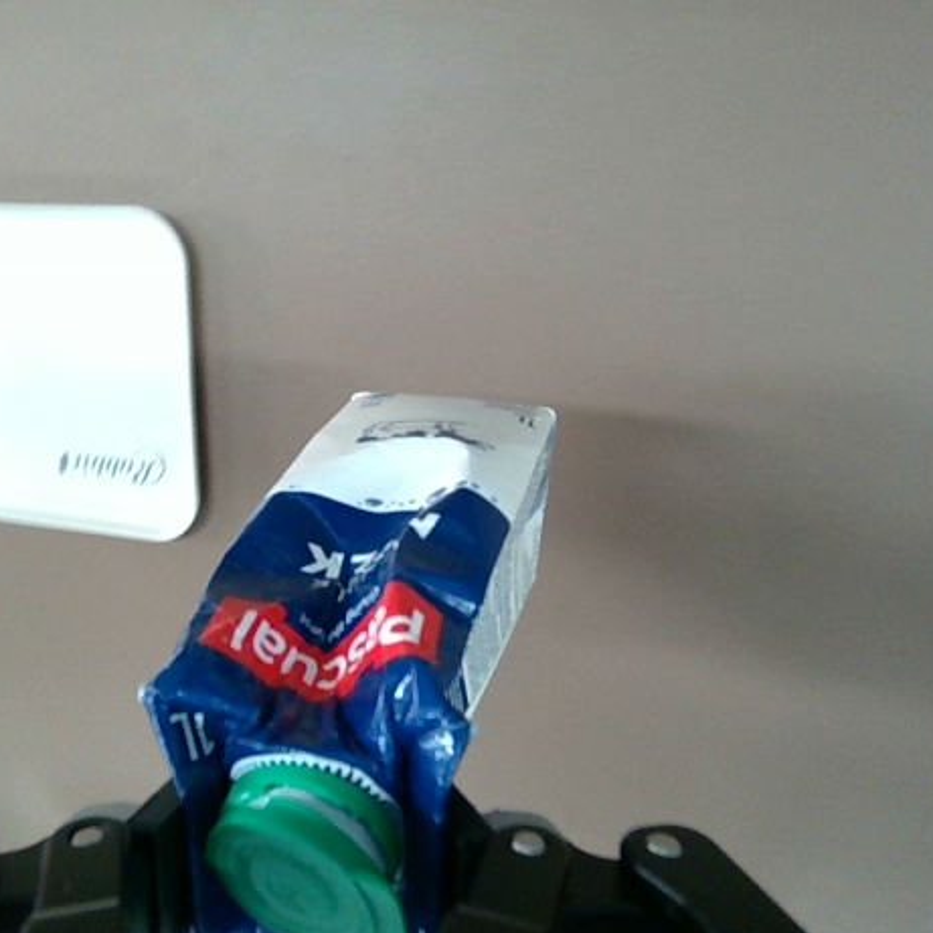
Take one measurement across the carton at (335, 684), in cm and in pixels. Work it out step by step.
Actual size ~ 5.1 cm
Opposite edges: (183, 642), (470, 721)
Size in the image = sqrt((470 - 183)**2 + (721 - 642)**2) = 298 px
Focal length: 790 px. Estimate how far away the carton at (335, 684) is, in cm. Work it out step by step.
Depth = focal length * actual size / size in the image = 790 * 5.1 / 298 = 13.5 cm
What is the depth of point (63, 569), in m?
0.594
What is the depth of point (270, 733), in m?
0.127
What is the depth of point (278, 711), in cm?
13.1
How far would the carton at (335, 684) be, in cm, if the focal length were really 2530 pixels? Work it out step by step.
Depth = focal length * actual size / size in the image = 2530 * 5.1 / 298 = 43.3 cm
